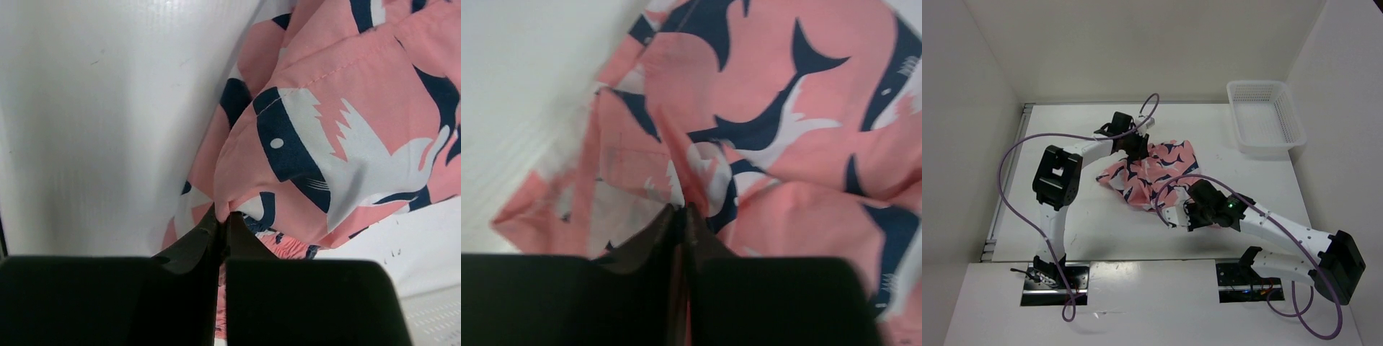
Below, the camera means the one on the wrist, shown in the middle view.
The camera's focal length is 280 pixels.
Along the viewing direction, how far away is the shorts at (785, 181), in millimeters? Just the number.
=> 183
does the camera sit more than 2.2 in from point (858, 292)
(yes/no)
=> no
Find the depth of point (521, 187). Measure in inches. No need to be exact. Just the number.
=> 6
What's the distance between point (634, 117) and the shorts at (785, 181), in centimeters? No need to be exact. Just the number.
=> 10
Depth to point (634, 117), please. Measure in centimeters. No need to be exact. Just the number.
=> 15
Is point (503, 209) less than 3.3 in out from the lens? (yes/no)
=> no
